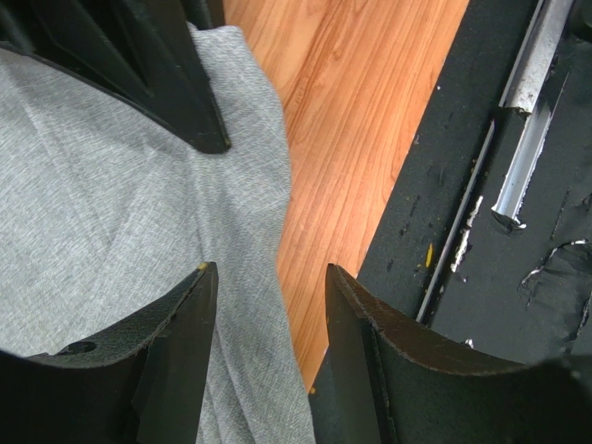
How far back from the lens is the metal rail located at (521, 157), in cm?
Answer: 20.5
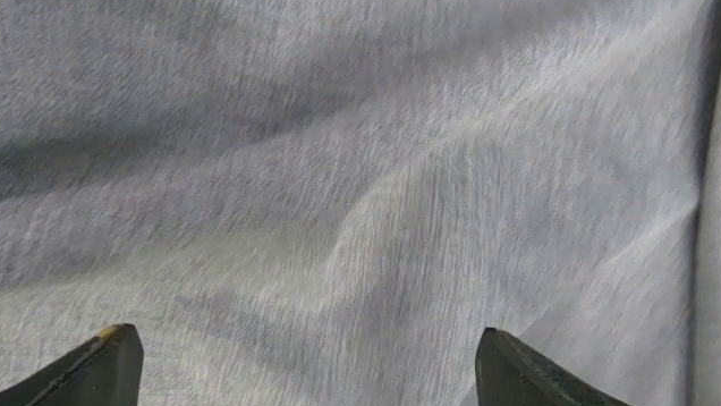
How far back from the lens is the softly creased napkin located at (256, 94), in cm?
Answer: 18.6
